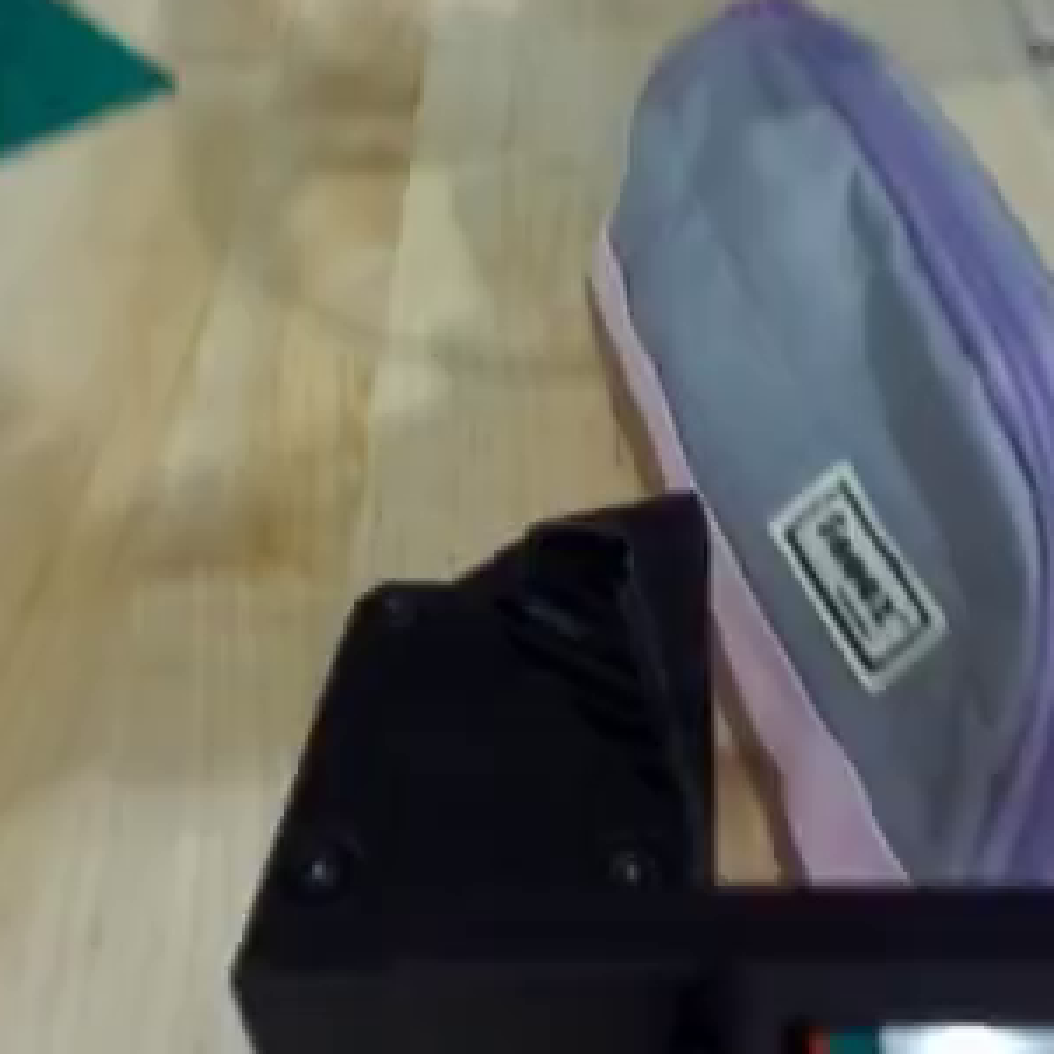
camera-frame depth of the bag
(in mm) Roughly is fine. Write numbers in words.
two hundred fifty millimetres
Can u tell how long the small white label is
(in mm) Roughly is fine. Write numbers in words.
thirty-nine millimetres
